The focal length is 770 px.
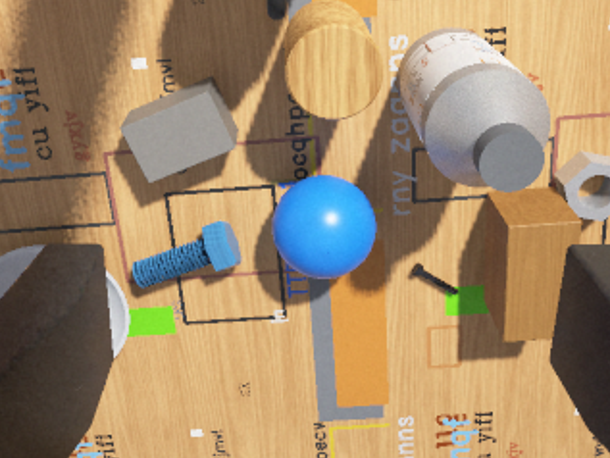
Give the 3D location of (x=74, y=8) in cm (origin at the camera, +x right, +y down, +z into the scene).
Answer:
(-14.3, -13.6, 46.2)

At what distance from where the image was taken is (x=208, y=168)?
1.681 ft

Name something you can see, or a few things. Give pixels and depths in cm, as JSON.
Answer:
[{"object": "ball", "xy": [324, 226], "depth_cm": 46.4}, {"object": "block", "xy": [179, 129], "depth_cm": 46.2}, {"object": "cylinder", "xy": [331, 60], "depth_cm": 40.3}, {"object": "bolt", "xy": [191, 256], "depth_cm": 51.6}, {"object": "bottle", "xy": [474, 110], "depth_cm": 37.6}]

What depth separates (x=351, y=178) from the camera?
0.519m

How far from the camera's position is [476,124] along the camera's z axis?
37.3 centimetres

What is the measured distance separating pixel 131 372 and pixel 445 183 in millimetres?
273

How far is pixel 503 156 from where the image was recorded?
358 millimetres

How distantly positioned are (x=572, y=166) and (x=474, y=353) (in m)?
0.160

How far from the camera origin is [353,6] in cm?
46.8

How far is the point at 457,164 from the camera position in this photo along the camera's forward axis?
1.281ft

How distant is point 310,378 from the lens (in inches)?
23.30

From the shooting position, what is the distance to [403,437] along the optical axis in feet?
2.034

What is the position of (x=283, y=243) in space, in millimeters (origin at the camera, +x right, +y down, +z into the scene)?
(-13, 9, 479)
